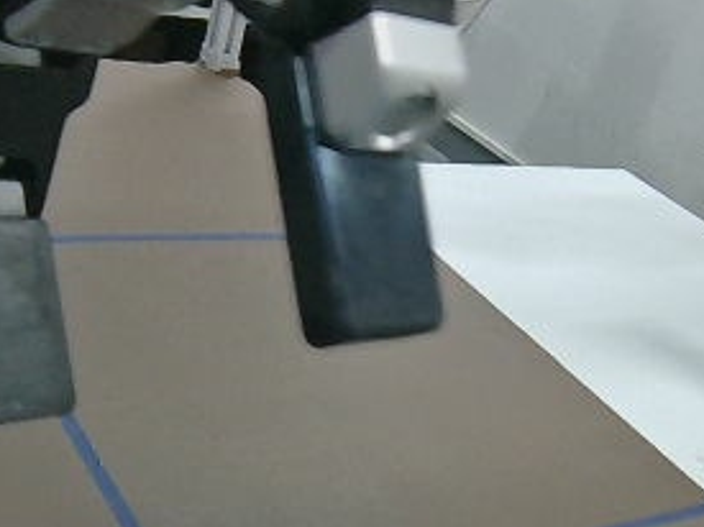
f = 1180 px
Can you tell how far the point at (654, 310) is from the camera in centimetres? About 132.6 centimetres from the camera.
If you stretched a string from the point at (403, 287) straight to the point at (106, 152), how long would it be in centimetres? Roughly 86.9 centimetres in a straight line.
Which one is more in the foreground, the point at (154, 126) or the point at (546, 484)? Should be the point at (546, 484).
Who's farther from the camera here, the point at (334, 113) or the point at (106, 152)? The point at (106, 152) is further.
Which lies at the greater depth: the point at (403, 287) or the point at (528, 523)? Looks like the point at (528, 523).
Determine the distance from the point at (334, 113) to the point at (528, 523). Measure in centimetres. 53.7 centimetres or so.
